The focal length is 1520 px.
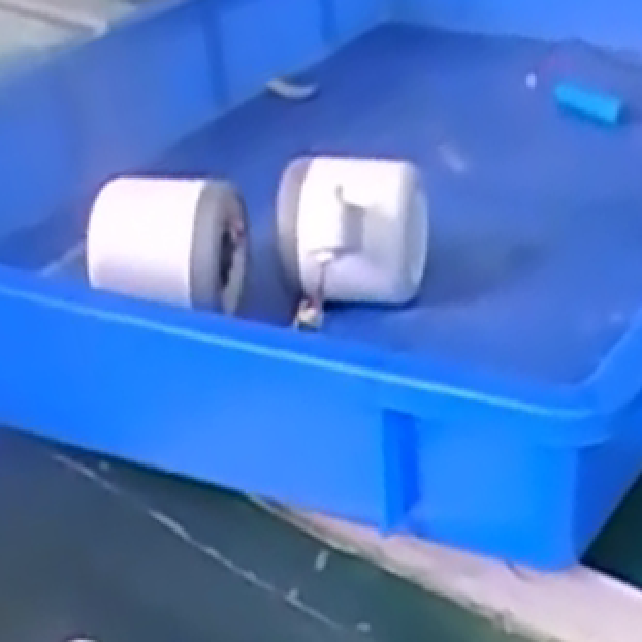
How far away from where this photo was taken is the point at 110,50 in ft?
2.623

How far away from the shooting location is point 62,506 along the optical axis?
51.9cm

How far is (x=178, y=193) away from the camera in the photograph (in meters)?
0.591

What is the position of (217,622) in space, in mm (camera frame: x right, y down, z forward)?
(-32, 92, 460)

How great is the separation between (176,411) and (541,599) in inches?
6.88

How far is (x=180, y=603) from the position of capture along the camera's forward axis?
0.465 m

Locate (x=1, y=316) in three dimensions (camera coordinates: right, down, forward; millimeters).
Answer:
(-110, -1, 528)

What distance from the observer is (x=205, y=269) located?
0.595 m

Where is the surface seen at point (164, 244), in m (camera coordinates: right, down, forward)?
(-0.060, -0.029, 0.590)

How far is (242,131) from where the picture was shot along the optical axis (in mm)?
823

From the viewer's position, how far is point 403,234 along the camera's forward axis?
59.1 cm

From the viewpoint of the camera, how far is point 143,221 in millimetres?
589

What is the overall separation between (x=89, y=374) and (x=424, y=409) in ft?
0.525

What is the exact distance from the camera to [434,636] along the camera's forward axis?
452mm

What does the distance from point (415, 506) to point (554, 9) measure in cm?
55.3

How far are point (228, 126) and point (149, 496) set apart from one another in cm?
34.9
